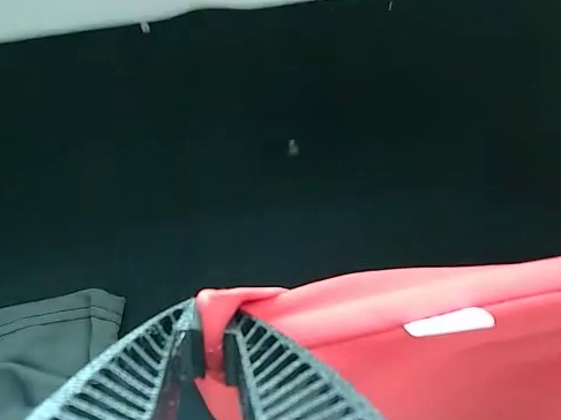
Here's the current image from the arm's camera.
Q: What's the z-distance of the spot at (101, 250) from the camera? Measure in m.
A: 0.355 metres
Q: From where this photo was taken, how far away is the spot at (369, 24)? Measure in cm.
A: 39.6 centimetres
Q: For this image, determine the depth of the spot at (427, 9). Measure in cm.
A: 39.4 centimetres
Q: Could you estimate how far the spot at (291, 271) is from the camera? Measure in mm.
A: 333 millimetres
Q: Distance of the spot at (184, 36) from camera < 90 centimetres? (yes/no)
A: yes
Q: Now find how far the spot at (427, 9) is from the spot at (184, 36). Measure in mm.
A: 184 millimetres
